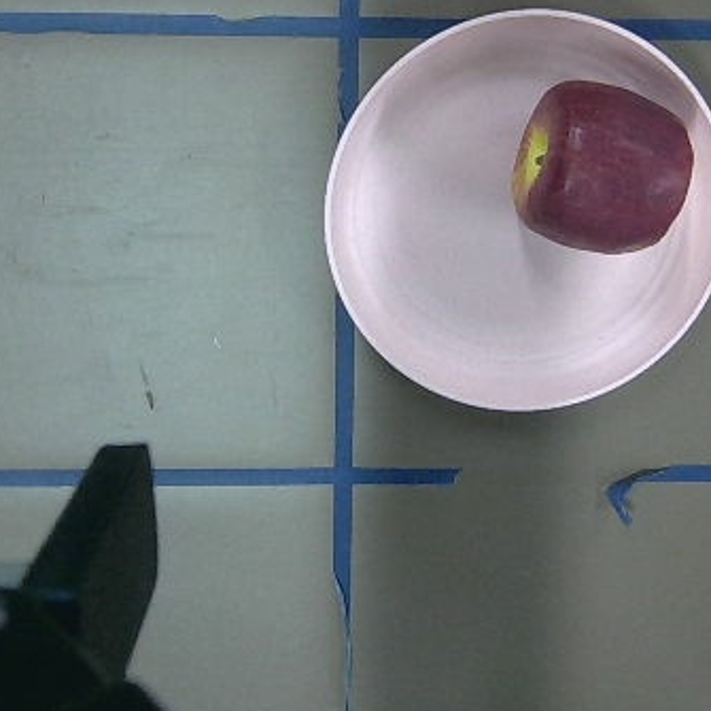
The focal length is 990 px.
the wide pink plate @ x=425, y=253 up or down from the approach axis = Down.
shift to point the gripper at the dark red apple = 7.8cm right; 0.9cm up.
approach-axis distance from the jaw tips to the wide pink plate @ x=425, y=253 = 34.0cm.
